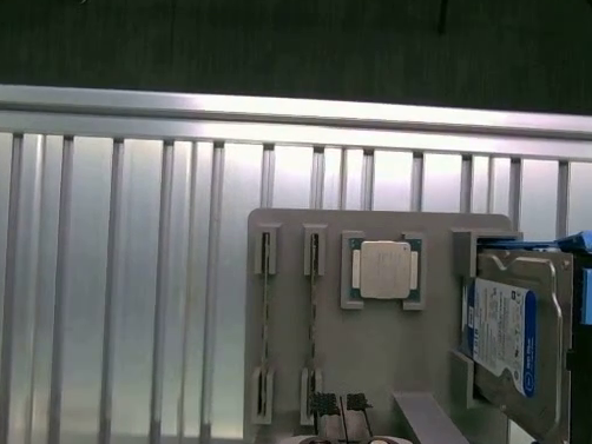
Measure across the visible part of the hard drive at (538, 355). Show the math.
Real size ≈ 10.0 cm
Opposite edges: (537, 441), (541, 251)
Size in pixels = sqrt((541 - 537)^2 + (441 - 251)^2) = 190 px
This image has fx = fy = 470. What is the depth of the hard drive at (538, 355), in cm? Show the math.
Depth = focal length * real size / size in pixels = 470 * 10.0 / 190 = 24.7 cm
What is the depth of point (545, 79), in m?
1.248
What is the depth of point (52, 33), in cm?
119.2
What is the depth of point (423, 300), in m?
0.353
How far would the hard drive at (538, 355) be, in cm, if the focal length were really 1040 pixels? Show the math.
Depth = focal length * real size / size in pixels = 1040 * 10.0 / 190 = 54.7 cm
